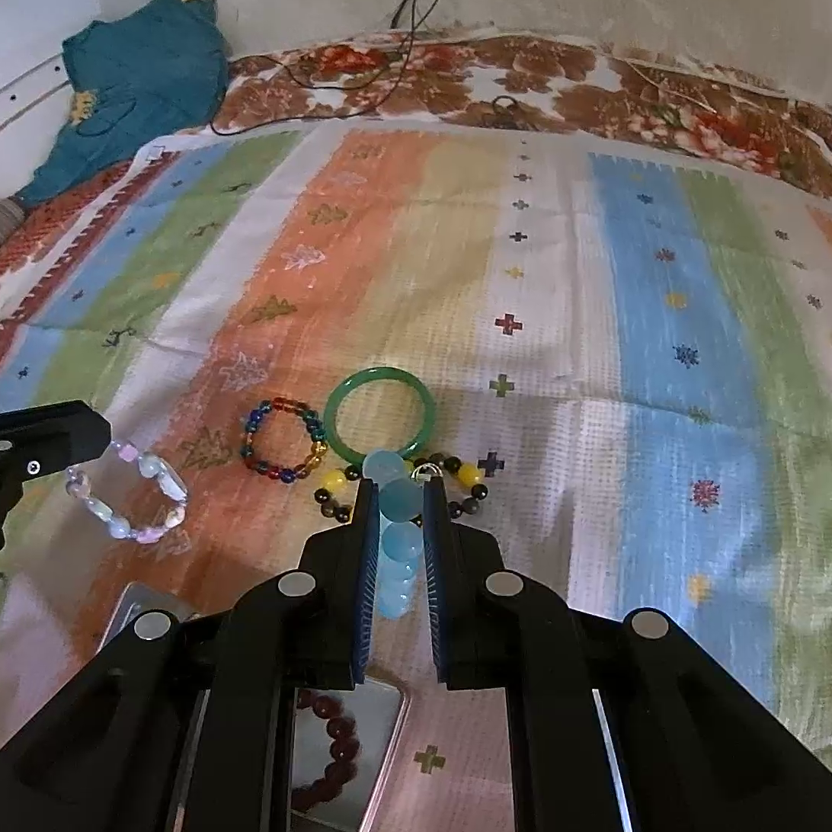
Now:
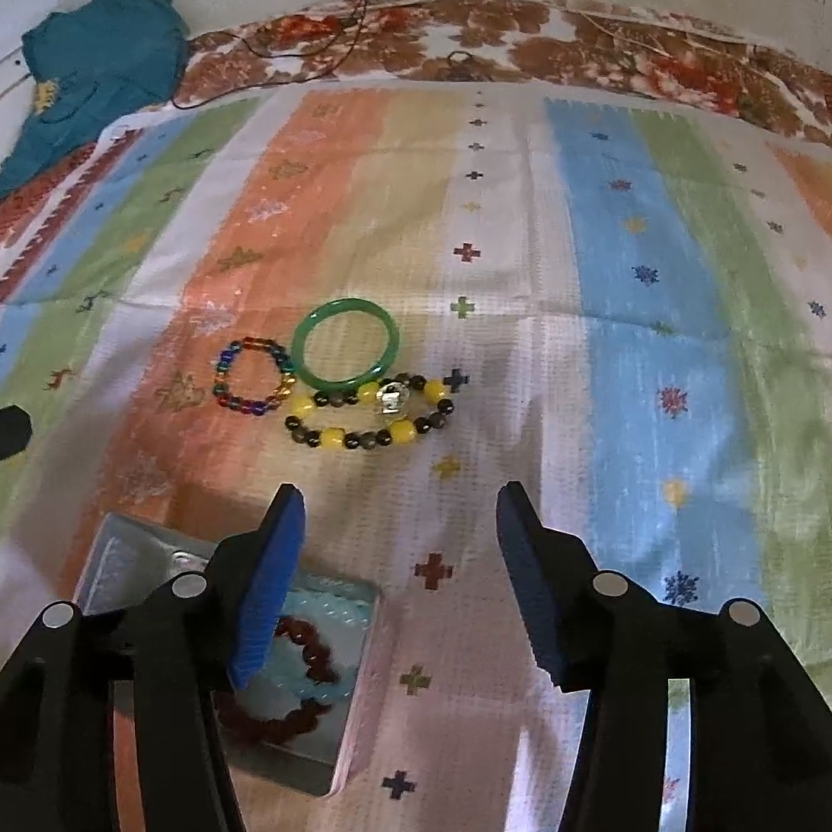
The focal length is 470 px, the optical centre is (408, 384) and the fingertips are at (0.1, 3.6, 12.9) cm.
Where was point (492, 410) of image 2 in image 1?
[526, 499]
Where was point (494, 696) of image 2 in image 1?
[503, 781]
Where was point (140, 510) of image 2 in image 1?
[159, 569]
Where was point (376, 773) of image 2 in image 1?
out of view
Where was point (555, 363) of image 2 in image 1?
[592, 451]
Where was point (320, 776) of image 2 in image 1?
out of view
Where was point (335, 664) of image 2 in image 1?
[356, 740]
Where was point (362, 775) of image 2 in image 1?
out of view
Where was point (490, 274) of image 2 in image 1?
[531, 350]
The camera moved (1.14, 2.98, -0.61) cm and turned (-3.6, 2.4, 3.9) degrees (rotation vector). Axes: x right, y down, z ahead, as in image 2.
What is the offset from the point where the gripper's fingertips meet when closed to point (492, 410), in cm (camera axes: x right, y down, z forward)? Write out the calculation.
Match in image 1: (526, 499)
Lens distortion: too large to triangulate
Depth by eye: about 27.3 cm
Right of the camera = (x - centre x) * depth / focal length = (492 - 408) * 27.3 / 470 = 4.9 cm
Down from the camera = (y - centre y) * depth / focal length = (410 - 384) * 27.3 / 470 = 1.5 cm
Offset = (right, down, depth) - fingertips = (4.9, 1.5, 27.3) - (0.1, 3.6, 12.9) = (4.8, -2.1, 14.4) cm
Between the fingers? no
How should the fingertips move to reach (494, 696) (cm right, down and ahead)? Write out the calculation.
Match in image 1: (503, 781)
Lens distortion: too large to triangulate
Depth by eye: about 17.8 cm
Right of the camera: about 4.0 cm
Down from the camera: about 14.3 cm
Offset = (right, down, depth) - fingertips = (4.0, 14.3, 17.8) - (0.1, 3.6, 12.9) = (3.9, 10.7, 4.9) cm
Between the fingers? no
